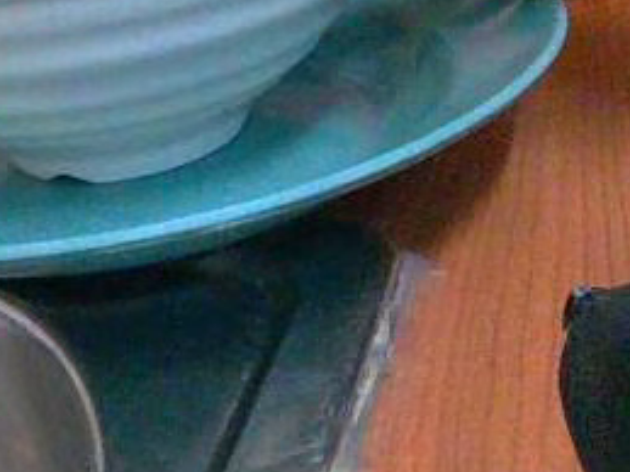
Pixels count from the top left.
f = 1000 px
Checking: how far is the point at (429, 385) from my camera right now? approximately 19.3cm
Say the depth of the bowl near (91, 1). approximately 18.2cm
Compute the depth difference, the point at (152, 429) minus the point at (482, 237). approximately -4.6cm
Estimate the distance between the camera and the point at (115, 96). approximately 20.8cm
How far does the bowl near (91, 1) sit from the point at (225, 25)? approximately 3.1cm
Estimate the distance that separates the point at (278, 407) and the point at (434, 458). approximately 3.0cm
